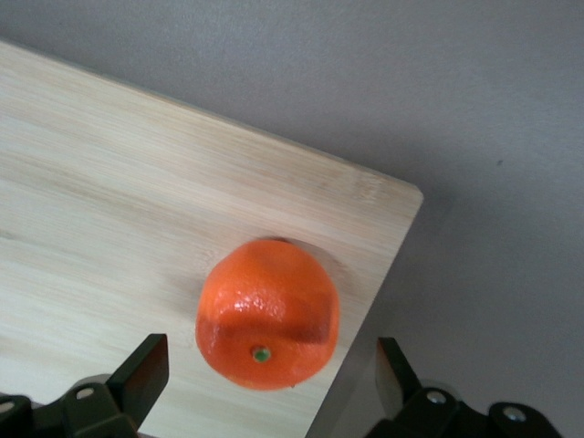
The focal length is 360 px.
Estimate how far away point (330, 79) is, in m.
0.185
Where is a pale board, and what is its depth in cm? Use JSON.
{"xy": [130, 187], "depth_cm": 19.7}
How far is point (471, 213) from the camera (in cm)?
20.8
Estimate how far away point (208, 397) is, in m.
0.248
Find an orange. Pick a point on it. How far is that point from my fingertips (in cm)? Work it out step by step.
Where the fingertips would meet: pixel (272, 356), depth ≈ 16.4 cm
Orange: pixel (266, 330), depth ≈ 16.2 cm
Ahead = object depth − fingertip depth = 16.2 − 16.4 = -0.2 cm
Right of the fingertips ≈ -0.2 cm
Down from the fingertips ≈ -1.3 cm
Straight-line distance = √(ahead² + right² + down²) = √((-0.2)² + (-0.2)² + (-1.3)²) = 1.3 cm
